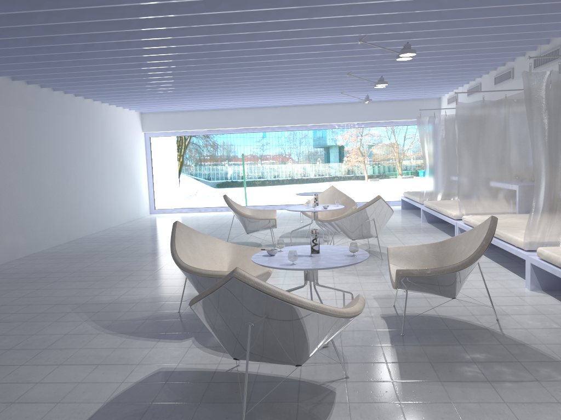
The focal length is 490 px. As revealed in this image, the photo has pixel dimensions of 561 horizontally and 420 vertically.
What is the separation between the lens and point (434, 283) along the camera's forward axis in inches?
124

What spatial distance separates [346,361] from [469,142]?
14.2 feet

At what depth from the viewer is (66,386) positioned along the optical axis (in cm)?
271

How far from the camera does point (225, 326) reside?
2.31 meters

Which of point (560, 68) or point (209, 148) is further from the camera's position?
point (209, 148)

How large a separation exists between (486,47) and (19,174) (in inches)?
253

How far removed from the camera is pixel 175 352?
10.3 feet

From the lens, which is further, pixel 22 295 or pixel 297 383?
pixel 22 295

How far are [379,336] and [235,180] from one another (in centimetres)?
1045

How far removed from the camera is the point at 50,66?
597 cm

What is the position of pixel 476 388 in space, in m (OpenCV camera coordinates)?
(1.01, 0.92, 2.50)

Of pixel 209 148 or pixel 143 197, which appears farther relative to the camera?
pixel 209 148

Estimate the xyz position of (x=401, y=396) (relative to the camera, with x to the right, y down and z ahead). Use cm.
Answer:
(61, 94, 245)

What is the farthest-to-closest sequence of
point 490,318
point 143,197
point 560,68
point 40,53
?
point 143,197 > point 40,53 > point 560,68 > point 490,318

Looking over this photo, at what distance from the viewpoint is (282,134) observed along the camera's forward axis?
13.2 m

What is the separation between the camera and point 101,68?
6.27 m

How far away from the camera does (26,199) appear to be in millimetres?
6968

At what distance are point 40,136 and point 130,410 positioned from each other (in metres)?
6.12

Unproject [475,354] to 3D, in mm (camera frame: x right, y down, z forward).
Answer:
(1171, 869, 2913)

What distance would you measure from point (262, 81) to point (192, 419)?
20.8ft

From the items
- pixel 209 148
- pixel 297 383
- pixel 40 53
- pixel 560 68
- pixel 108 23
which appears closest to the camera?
pixel 297 383

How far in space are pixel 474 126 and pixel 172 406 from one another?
5.29 m

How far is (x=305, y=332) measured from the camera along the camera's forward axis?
7.29 ft
